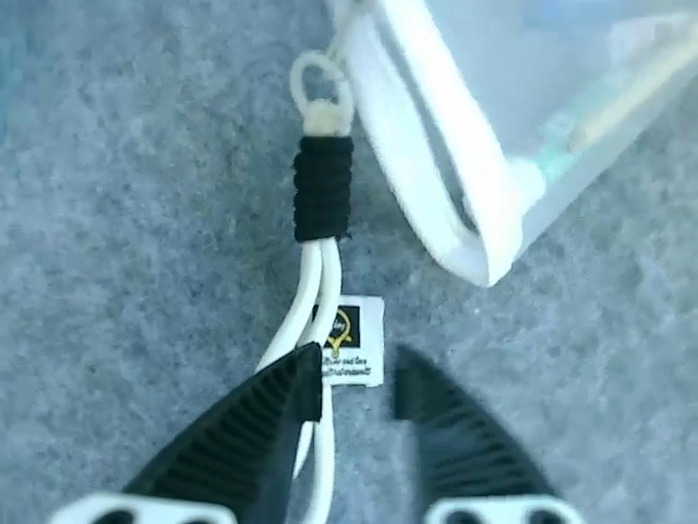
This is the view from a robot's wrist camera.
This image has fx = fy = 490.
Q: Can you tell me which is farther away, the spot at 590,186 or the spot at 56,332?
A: the spot at 590,186
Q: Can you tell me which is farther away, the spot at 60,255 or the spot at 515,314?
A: the spot at 515,314
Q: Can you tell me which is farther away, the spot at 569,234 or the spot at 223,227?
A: the spot at 569,234
